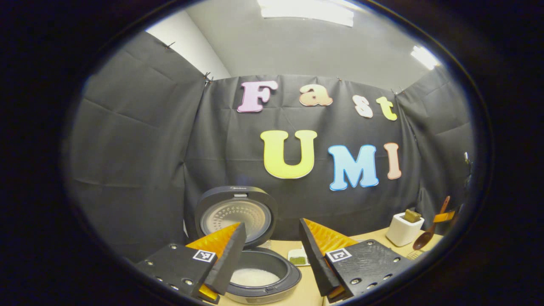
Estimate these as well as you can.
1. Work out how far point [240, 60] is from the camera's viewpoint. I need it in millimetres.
2704 mm
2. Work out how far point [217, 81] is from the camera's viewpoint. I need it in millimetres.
1162 mm
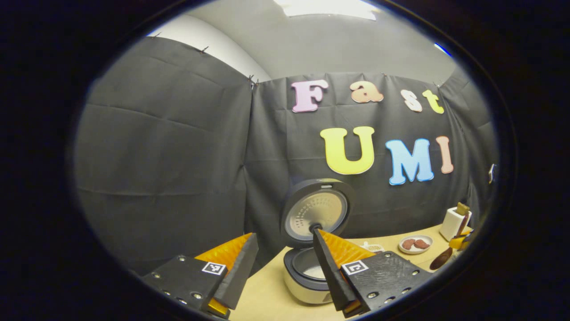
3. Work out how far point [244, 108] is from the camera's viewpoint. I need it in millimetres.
1144 mm
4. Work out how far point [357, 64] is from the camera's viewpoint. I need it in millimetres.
2155 mm
